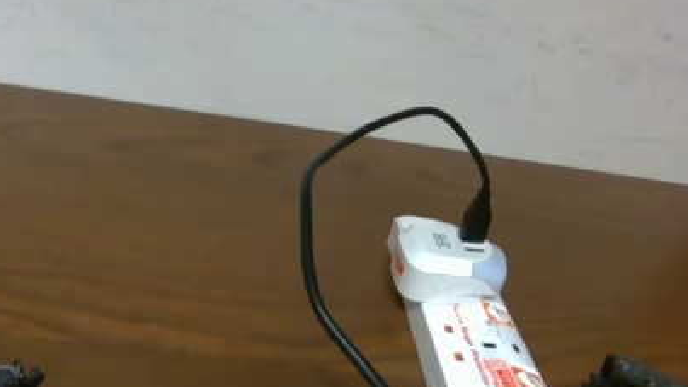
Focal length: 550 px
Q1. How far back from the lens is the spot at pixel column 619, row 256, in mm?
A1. 502 millimeters

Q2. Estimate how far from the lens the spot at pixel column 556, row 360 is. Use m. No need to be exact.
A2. 0.37 meters

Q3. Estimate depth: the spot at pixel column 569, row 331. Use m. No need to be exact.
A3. 0.40 meters

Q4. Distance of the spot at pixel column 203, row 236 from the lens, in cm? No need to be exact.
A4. 40 centimeters

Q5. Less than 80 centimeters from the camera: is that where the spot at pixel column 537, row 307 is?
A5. Yes

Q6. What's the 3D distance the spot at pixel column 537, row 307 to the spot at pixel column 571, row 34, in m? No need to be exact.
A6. 0.33 meters

